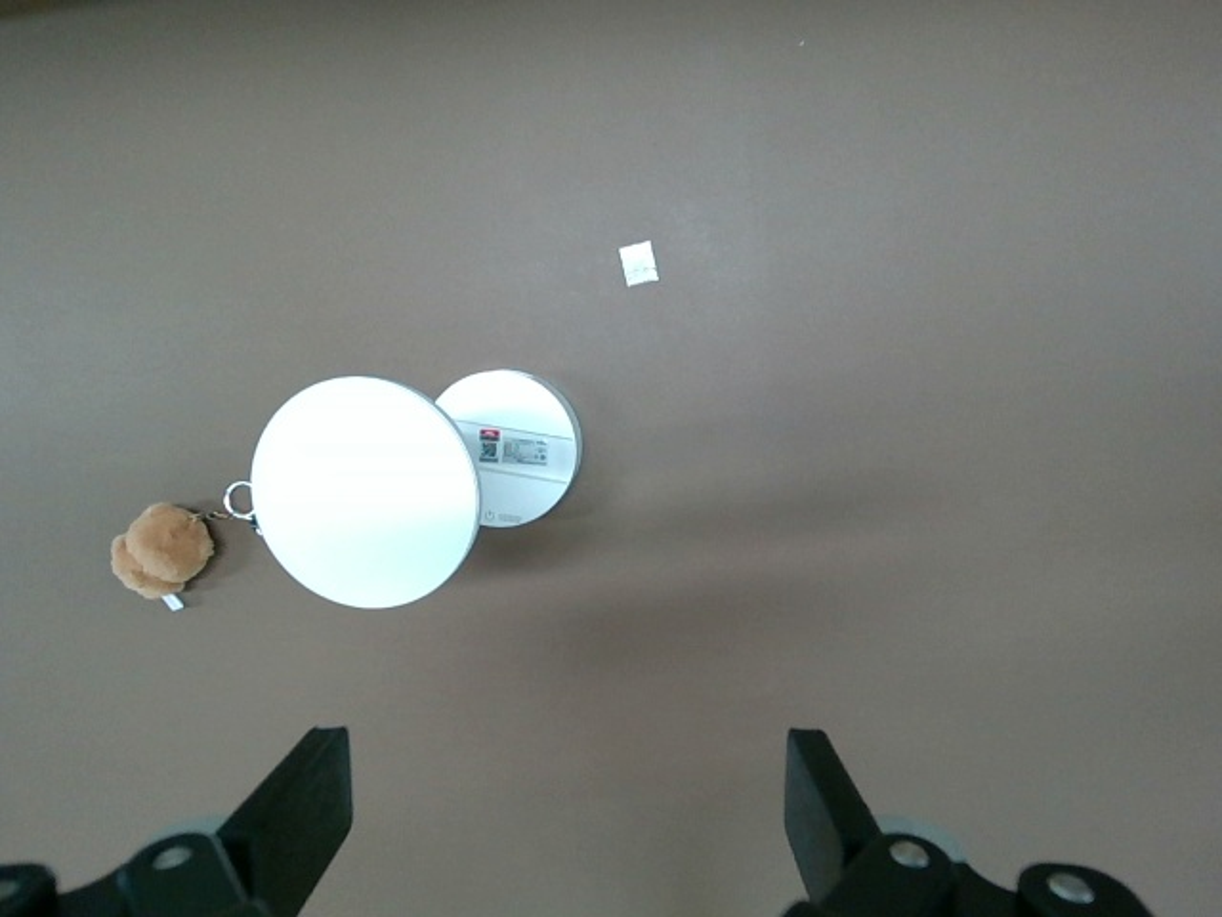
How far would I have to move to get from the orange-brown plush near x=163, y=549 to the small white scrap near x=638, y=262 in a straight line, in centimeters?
43.0 centimeters
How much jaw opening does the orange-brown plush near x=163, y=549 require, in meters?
0.076 meters
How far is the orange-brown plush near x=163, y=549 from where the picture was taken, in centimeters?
57.2 centimeters
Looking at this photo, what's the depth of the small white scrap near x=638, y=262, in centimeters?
55.8 centimeters
